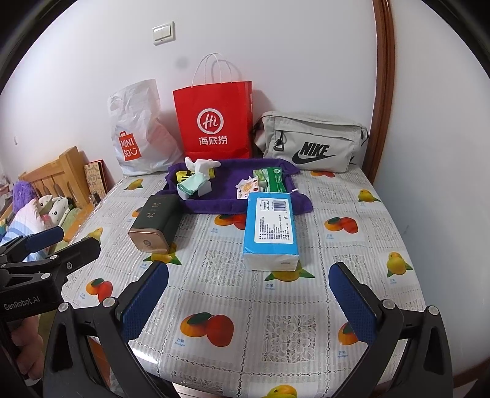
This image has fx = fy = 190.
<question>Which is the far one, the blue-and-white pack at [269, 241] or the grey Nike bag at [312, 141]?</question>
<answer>the grey Nike bag</answer>
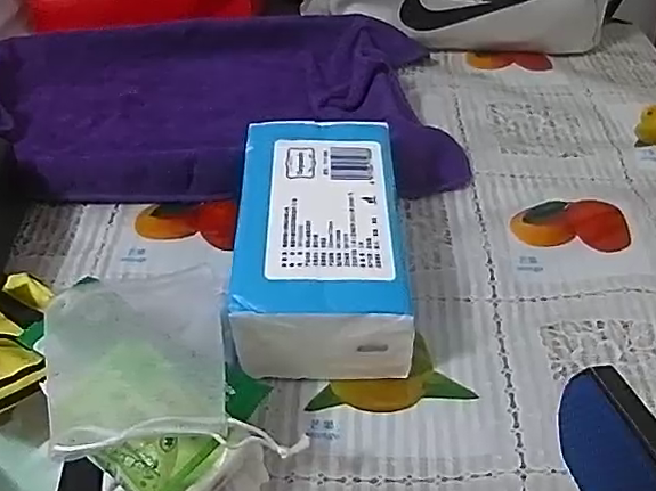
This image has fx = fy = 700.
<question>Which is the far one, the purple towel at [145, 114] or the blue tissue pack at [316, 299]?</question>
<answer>the purple towel</answer>
